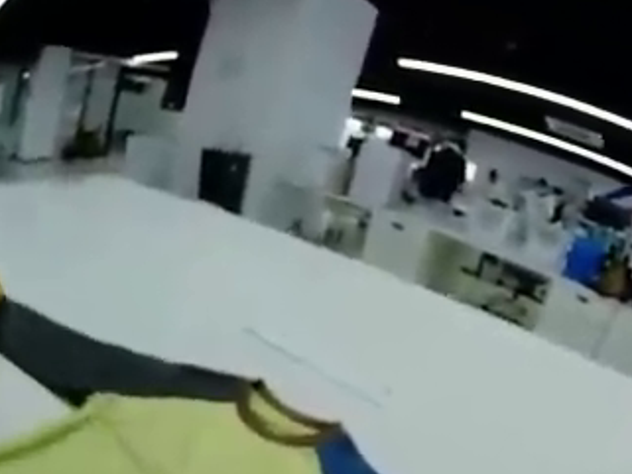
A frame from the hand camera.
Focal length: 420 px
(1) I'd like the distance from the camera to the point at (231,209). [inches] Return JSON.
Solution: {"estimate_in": 120.4}
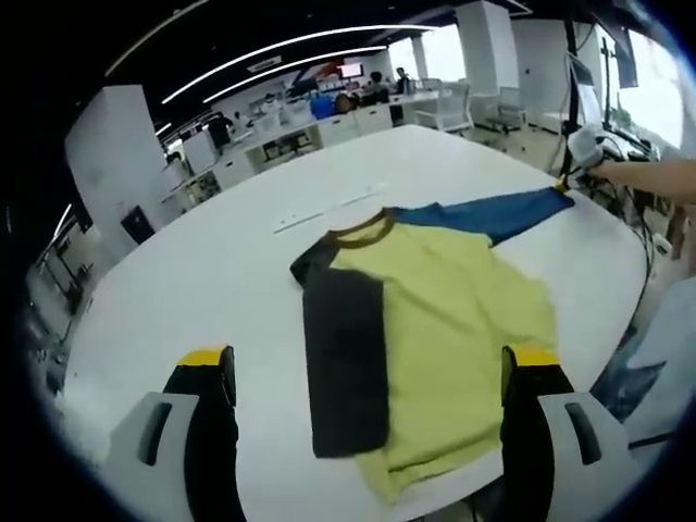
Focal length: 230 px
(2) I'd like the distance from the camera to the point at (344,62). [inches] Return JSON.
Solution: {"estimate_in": 232.3}
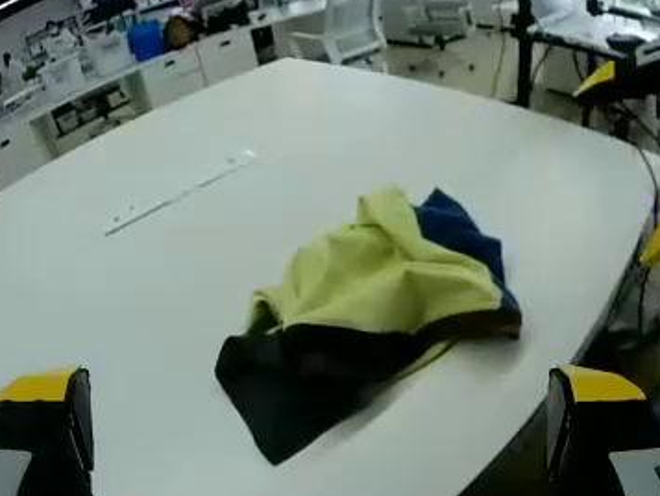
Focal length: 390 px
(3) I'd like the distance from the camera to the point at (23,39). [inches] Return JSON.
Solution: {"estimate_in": 190.1}
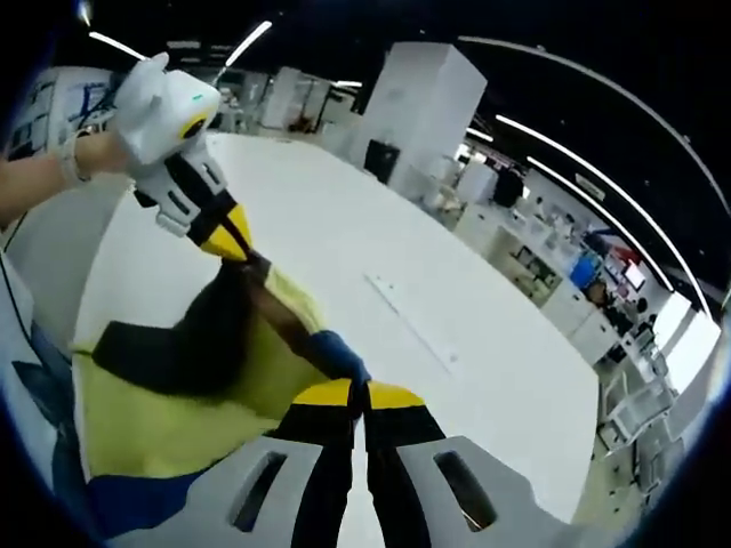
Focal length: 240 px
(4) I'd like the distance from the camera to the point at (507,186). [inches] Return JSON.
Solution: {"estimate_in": 132.2}
